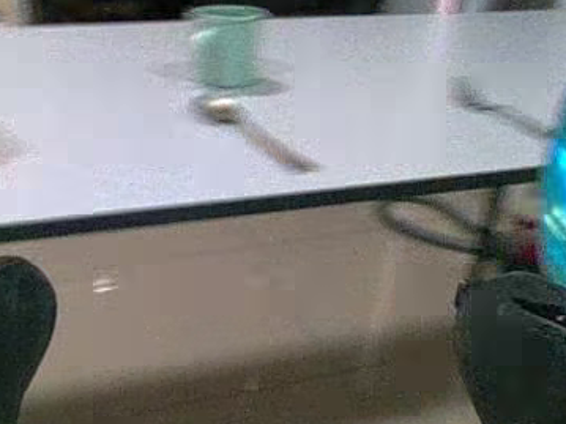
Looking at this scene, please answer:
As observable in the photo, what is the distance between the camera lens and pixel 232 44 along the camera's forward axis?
68.6cm

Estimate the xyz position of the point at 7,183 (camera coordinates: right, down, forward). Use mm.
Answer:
(-200, -21, 447)

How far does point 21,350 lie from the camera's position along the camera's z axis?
83 millimetres

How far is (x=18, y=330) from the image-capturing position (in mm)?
83

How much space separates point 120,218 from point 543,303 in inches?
14.39

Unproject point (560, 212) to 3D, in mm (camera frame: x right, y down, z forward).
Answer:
(101, 0, 250)

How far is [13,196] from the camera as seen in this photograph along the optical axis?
1.409 feet

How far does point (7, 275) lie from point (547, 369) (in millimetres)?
71

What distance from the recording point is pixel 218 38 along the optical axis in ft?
2.244

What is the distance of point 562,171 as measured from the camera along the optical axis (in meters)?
0.251

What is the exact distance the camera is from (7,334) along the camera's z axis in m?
0.079

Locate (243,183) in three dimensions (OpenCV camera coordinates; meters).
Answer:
(-0.030, -0.020, 0.474)

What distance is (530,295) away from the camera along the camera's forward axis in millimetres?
89

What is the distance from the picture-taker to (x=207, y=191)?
45.8 cm
